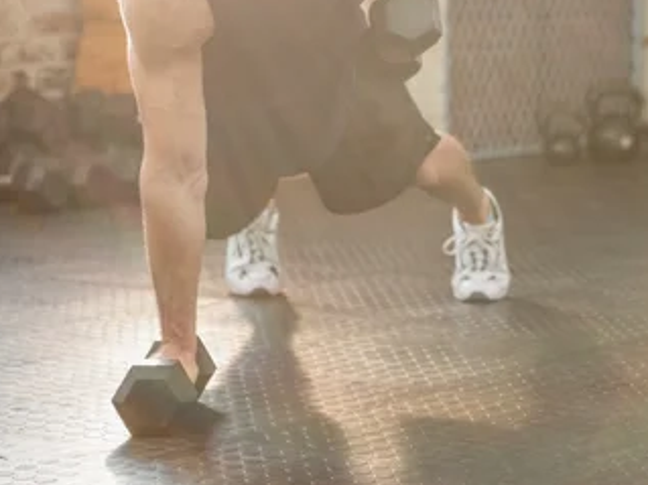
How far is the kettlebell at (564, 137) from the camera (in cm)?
575.4
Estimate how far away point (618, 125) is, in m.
5.84
